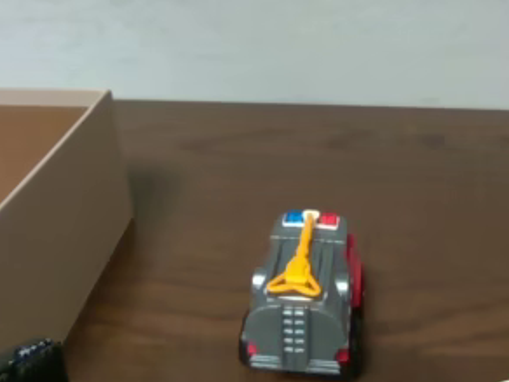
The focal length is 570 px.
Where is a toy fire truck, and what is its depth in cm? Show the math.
Position in the image: (304, 318)
Endpoints: (298, 371), (317, 212)
Apparent size = √((317 − 298)² + (371 − 212)²) = 160 px
True size ≈ 8.4 cm
Distance = focal length × true size / apparent size = 570 × 8.4 / 160 = 29.9 cm
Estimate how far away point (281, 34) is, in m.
0.586
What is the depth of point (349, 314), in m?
0.289
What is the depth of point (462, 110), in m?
0.619
